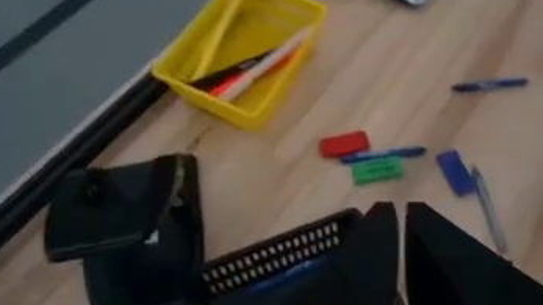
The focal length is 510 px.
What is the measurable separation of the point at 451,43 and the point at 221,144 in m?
0.282

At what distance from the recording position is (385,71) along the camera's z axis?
543 mm

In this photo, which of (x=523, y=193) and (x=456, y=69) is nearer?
(x=523, y=193)

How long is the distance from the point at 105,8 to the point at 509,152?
1.562 meters

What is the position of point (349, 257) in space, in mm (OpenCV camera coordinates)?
(12, 16, 77)

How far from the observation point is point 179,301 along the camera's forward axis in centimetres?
39.3

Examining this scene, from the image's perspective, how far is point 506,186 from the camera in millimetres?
468

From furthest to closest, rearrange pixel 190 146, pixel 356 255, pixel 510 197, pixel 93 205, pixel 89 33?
pixel 89 33 > pixel 190 146 > pixel 510 197 > pixel 93 205 > pixel 356 255

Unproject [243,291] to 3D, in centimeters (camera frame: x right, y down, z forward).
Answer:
(-2.2, 11.7, 43.9)

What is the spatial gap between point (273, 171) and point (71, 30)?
1.430 metres

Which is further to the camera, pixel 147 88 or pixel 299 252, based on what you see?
pixel 147 88

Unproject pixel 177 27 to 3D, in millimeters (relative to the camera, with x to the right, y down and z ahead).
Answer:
(-294, -405, 1706)

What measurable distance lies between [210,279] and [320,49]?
0.918 feet

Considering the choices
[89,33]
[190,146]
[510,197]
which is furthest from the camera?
[89,33]

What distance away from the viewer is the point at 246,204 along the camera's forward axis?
48.4 cm

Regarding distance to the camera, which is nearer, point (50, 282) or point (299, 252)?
point (299, 252)

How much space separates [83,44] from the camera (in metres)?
1.689

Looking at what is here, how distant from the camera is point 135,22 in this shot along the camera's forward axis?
1.723 m

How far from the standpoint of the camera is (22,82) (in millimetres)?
1632

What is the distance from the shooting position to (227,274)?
0.422 metres

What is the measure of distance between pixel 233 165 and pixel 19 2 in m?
1.576

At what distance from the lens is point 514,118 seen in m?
0.503

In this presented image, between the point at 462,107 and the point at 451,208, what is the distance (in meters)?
0.119
